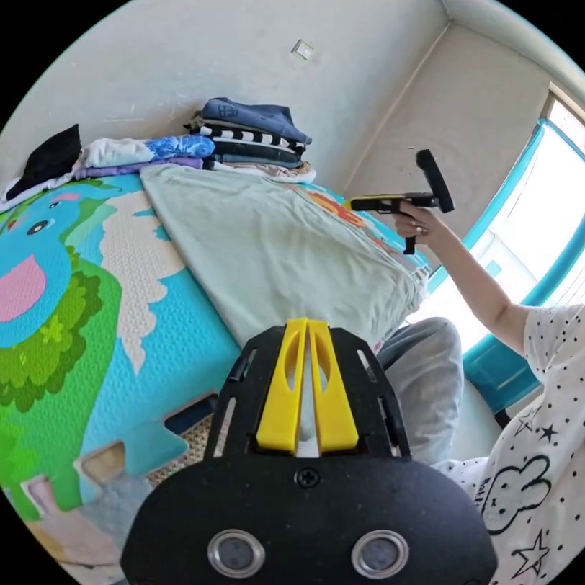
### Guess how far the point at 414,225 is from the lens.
Maybe 0.353 m.

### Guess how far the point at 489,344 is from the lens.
Maybe 1.566 m.

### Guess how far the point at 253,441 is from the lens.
Maybe 0.058 m.

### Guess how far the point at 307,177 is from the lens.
Maybe 1.067 m.

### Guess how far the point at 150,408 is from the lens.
Maybe 0.131 m.

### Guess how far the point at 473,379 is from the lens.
Maybe 1.709 m.

